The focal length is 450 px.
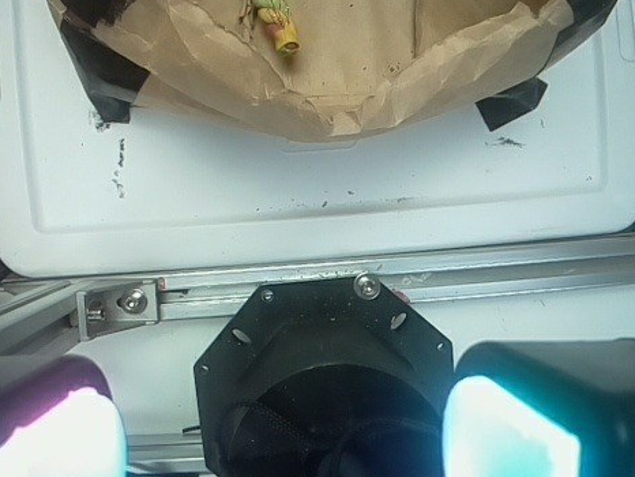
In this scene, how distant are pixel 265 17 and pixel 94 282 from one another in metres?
0.189

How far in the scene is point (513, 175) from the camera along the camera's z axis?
0.947 ft

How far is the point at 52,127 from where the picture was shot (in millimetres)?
260

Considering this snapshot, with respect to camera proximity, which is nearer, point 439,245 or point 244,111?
point 244,111

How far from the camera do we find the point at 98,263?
0.266 m

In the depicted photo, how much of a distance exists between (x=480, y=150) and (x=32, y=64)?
0.287m

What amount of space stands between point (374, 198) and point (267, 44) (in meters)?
0.114

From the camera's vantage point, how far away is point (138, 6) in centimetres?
15.4

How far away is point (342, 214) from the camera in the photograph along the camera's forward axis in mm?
279

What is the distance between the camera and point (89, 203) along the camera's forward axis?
0.264 m

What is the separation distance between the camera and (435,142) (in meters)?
0.283

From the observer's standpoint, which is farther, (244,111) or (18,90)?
(18,90)

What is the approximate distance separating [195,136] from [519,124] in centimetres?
20.2

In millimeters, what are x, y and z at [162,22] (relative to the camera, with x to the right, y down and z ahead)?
(-56, -79, 155)

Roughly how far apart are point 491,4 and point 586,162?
0.116 m

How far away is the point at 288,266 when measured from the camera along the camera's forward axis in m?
0.277

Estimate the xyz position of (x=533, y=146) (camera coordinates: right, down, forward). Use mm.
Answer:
(135, -57, 289)

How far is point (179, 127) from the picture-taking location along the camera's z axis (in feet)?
0.880

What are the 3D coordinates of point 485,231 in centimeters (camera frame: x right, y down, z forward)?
(10.4, -0.5, 28.7)

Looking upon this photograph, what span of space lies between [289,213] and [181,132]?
0.083 metres

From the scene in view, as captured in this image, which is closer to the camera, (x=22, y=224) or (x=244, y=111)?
(x=244, y=111)
